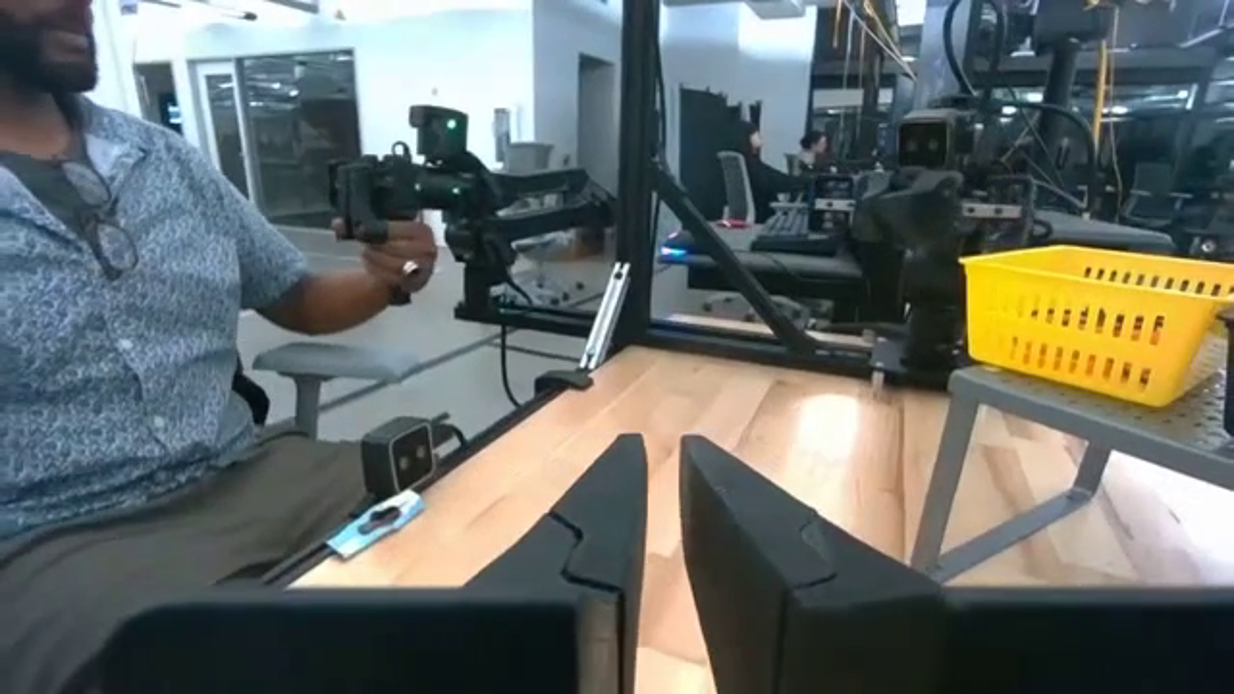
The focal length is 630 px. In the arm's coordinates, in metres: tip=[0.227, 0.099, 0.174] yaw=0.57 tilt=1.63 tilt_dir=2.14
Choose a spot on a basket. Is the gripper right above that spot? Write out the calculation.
Basket: pixel (1090, 319)
Where the gripper would land: below the picture
Gap right in the picture ≈ 0.223 m
Gap up in the picture ≈ 0.197 m
Picture right, in the arm's axes = (cos(yaw), sin(yaw)) = (cos(0.57), sin(0.57)) = (0.842, 0.540)
Picture up, in the arm's axes = (-sin(yaw), cos(yaw)) = (-0.540, 0.842)
Move = gap right × picture right + gap up × picture up = 0.223 × (0.842, 0.540) + 0.197 × (-0.540, 0.842) = (0.081, 0.286) m
Goal = tip + move = (0.227, 0.099) + (0.081, 0.286) = (0.308, 0.385) m
Length of the move = √(0.081² + 0.286²) = 0.297 m
Lined up (within 0.02 m)? 0.297 ≥ 0.02, so no
